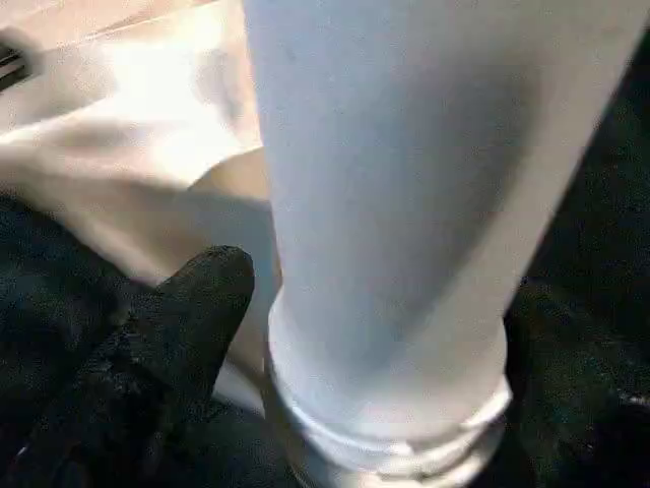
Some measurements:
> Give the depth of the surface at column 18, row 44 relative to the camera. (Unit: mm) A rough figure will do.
Approx. 272 millimetres
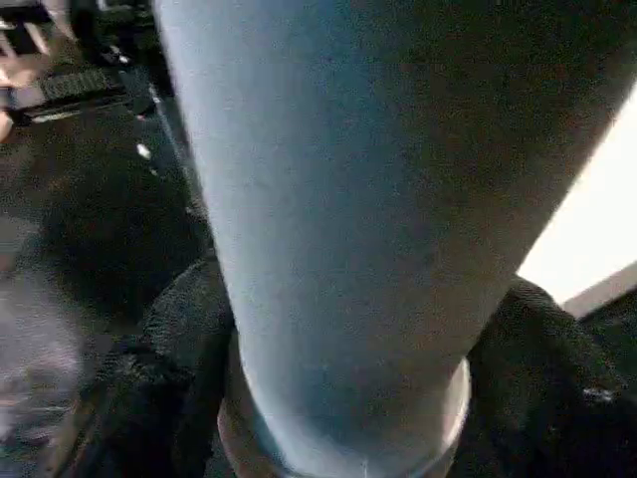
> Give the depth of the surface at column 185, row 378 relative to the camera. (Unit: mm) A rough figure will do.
Approx. 65 millimetres
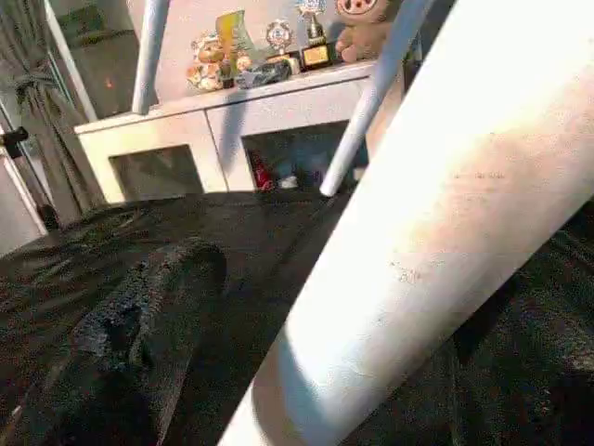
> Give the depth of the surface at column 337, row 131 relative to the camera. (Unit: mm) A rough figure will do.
Approx. 644 millimetres
